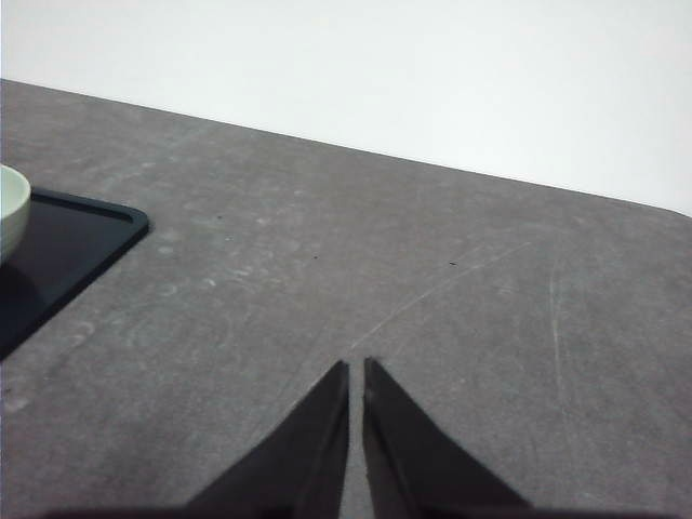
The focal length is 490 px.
the spot at pixel <100, 97> / the spot at pixel <114, 421> distance (inches): 23.8
viewer distance to the spot at pixel <85, 372> (inches): 11.0
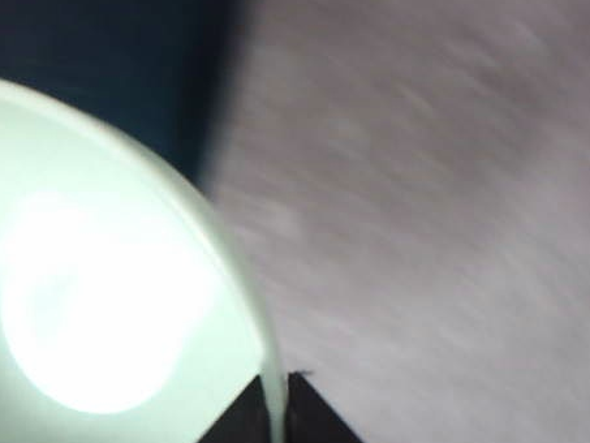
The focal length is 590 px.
the spot at pixel <356, 99> / the spot at pixel <261, 157> distance (inches): 1.8
viewer distance to the spot at pixel <82, 301> (inches): 6.2
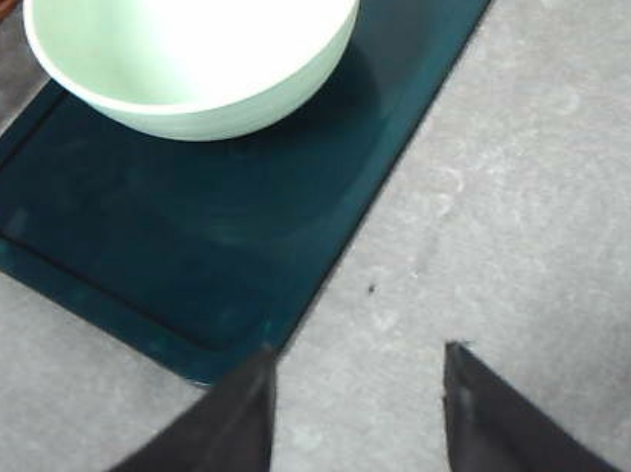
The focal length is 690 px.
the spot at pixel <599, 169> / the spot at pixel <165, 311> distance (inches): 7.2
viewer distance to the spot at pixel <165, 311> (inches): 10.8
